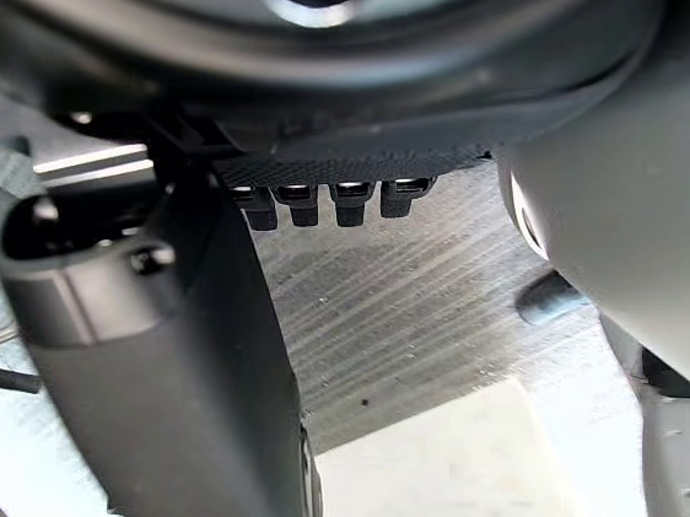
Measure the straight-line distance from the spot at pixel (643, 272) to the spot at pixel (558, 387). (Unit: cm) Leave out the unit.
73.8
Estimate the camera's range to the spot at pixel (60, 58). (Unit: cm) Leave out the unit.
4.4
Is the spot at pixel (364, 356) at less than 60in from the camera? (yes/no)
Yes
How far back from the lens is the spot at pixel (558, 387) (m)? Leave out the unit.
0.699
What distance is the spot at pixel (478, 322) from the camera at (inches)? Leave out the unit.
26.8
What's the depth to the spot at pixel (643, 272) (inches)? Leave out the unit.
3.3
